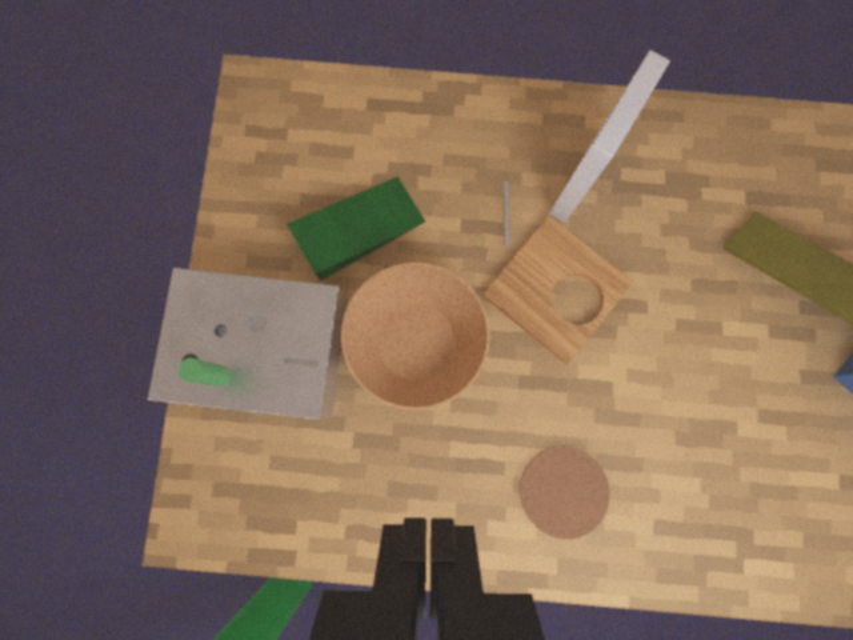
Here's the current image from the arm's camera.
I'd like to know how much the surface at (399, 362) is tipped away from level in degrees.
0
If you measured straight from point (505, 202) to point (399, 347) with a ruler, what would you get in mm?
186
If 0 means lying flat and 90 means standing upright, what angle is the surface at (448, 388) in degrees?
63
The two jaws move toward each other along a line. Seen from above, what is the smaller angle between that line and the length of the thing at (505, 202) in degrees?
89
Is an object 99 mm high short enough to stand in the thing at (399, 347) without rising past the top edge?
no
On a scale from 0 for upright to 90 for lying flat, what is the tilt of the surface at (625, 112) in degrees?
90
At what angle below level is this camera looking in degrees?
80
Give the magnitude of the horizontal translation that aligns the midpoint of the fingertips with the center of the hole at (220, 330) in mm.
213
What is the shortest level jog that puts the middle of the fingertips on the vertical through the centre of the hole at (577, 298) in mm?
216
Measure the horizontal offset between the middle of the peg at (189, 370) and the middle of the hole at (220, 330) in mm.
40
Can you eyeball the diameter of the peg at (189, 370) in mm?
18
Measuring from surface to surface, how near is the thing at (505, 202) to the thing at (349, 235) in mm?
80
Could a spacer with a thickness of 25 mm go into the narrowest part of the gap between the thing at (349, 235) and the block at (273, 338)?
no
